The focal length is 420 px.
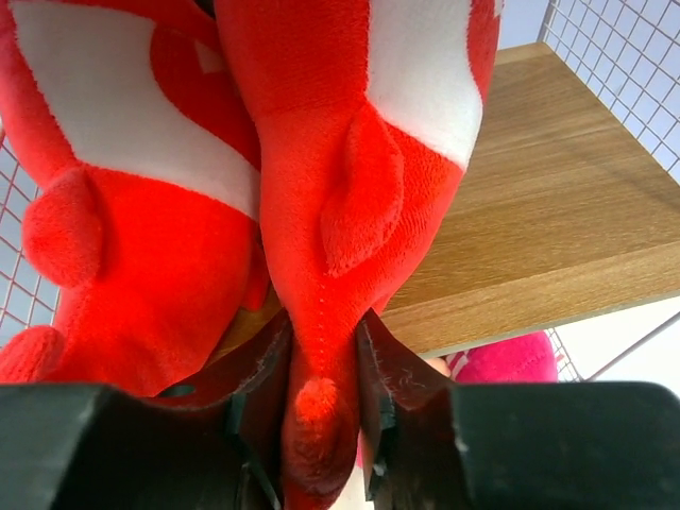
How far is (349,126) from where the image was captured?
114 millimetres

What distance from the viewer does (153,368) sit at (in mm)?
120

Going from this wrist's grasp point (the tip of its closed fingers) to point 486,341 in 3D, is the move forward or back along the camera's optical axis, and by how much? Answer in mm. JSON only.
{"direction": "forward", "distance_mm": 24}

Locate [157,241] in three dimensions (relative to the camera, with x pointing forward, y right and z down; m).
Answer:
(0.122, -0.054, -0.005)

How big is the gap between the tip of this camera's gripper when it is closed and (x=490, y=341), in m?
0.073

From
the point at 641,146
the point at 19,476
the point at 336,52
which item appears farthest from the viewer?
the point at 641,146

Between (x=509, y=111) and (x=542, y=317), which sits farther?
(x=509, y=111)

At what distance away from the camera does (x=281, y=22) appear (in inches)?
4.19

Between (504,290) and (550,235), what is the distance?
0.039m

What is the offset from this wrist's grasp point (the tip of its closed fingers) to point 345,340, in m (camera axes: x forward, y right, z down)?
(-0.035, 0.006, 0.003)

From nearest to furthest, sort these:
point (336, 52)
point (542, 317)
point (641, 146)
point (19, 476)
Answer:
1. point (19, 476)
2. point (336, 52)
3. point (542, 317)
4. point (641, 146)

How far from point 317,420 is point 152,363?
0.054m

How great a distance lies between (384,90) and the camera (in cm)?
11.2

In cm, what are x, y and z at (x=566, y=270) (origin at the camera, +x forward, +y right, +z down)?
(18.3, 9.8, 0.5)

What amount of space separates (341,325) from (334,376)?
0.014m

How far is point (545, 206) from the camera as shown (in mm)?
203

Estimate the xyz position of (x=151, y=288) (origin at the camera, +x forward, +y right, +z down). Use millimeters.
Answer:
(121, -55, 9)

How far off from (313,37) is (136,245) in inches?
2.94

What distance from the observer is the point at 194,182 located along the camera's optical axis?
4.92 inches

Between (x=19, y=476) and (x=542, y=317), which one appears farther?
(x=542, y=317)

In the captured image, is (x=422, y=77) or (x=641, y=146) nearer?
(x=422, y=77)

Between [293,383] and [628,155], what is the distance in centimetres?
21.2

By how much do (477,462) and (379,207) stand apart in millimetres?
85

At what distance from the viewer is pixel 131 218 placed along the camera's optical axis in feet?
0.387

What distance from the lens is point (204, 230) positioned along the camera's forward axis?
0.128 meters

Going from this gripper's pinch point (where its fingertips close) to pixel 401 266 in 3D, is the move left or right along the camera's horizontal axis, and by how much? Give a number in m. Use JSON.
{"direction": "right", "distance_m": 0.022}

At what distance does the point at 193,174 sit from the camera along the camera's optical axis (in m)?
0.125
